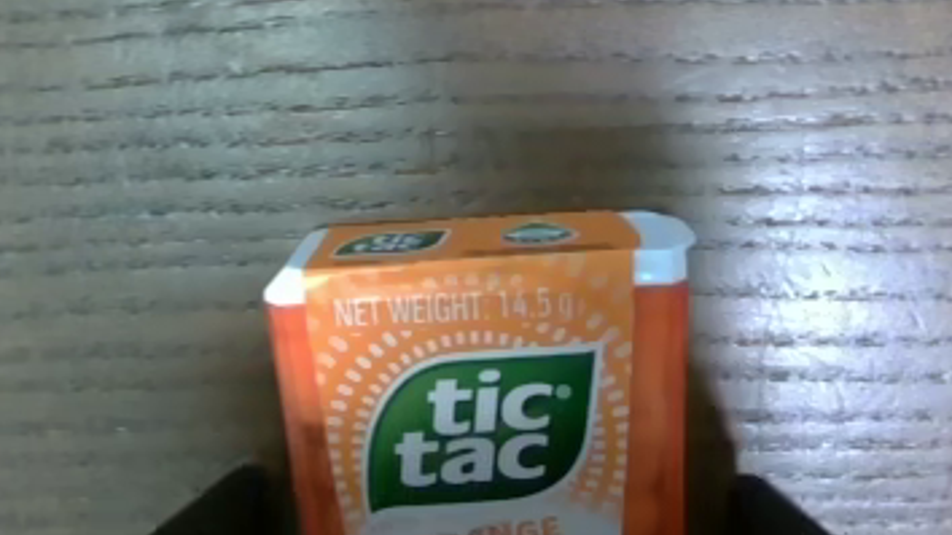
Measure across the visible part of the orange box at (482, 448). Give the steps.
Real size: about 3.7 cm
Edges: (291, 448), (681, 448)
Size in pixels = 681 - 291 = 390 px
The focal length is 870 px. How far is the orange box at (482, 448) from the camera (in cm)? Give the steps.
Depth = focal length * real size / size in pixels = 870 * 3.7 / 390 = 8.3 cm
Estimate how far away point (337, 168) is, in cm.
9.1
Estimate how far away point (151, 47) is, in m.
0.088
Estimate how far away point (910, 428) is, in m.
0.096
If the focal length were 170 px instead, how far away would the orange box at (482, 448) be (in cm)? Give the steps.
Depth = focal length * real size / size in pixels = 170 * 3.7 / 390 = 1.6 cm
